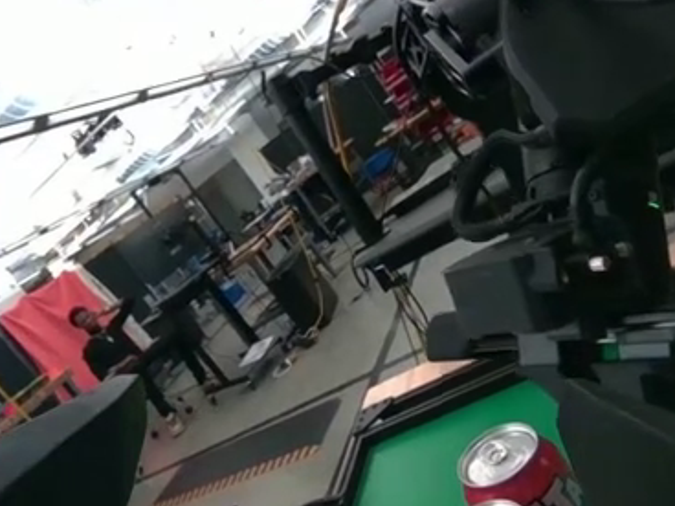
Point the gripper at the red can near (512, 468): going by the camera picture, up or down? Answer in JSON.
Answer:
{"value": "down"}
What is the depth gap between the gripper fingertips and the red can near (512, 468), along the approach direction only? (in cm) Answer in JSON.
Answer:
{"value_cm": 19.7}
Which way is the red can near (512, 468) from the fingertips, left or right, and how far? (in cm) Answer in JSON. Count left as positive.
Answer:
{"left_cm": -11.4}
